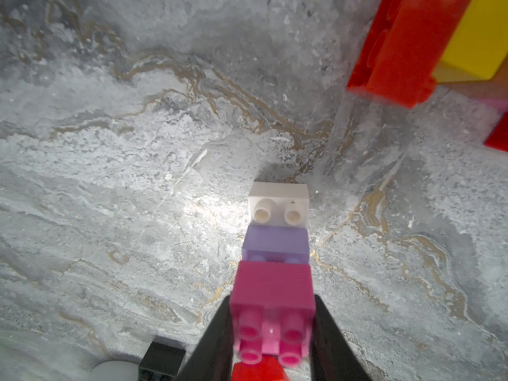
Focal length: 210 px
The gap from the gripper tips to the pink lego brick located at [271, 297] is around 19 mm.
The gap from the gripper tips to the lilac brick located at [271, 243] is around 26 mm.
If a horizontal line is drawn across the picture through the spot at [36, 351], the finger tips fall above it.
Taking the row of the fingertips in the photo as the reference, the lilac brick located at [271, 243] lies above it.
